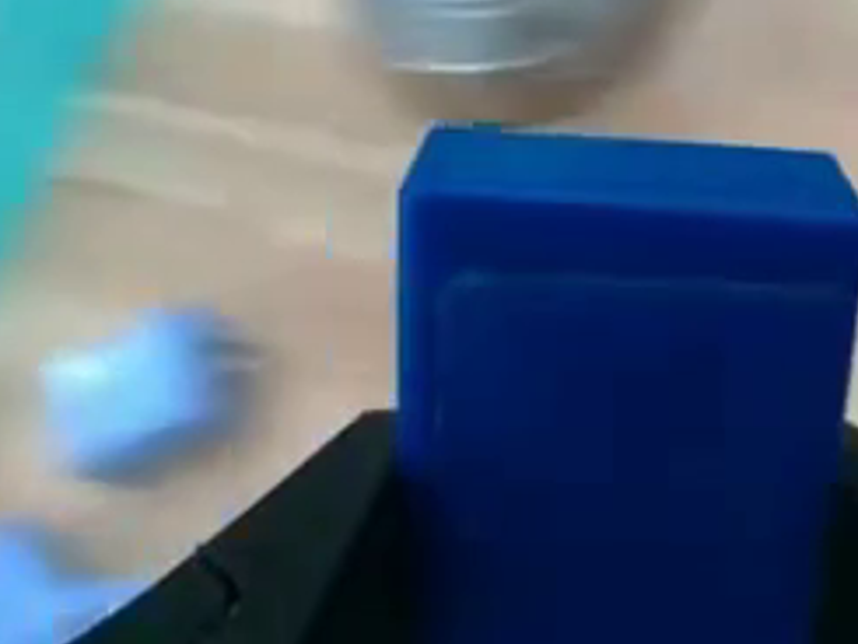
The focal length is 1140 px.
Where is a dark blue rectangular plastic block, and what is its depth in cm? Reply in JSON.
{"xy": [632, 467], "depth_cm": 8.7}
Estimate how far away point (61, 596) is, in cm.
36.8
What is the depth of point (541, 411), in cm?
8.6
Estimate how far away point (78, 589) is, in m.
0.377
